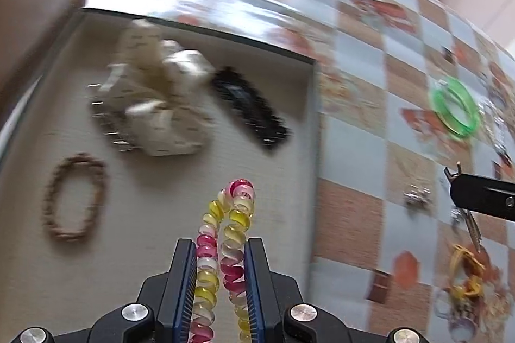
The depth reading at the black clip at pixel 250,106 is 0.266 metres.
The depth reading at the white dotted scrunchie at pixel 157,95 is 0.240 metres.
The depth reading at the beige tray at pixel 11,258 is 0.190 metres.
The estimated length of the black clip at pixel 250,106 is 0.081 metres.
